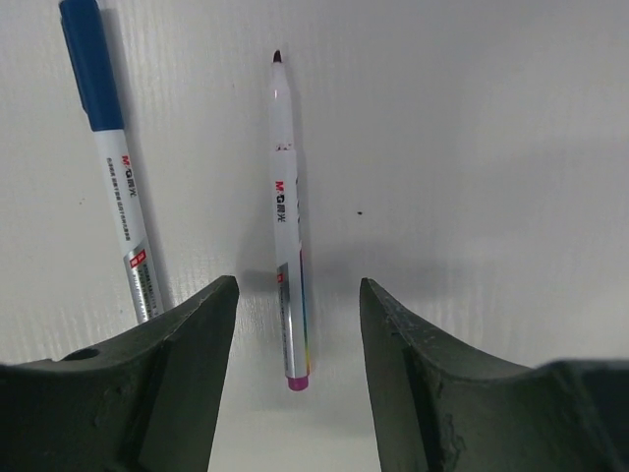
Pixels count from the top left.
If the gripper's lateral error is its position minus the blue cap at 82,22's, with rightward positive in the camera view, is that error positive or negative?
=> Positive.
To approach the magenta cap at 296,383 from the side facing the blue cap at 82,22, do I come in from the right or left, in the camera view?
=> Left.
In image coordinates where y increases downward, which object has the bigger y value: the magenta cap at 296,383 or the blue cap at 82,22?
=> The magenta cap.
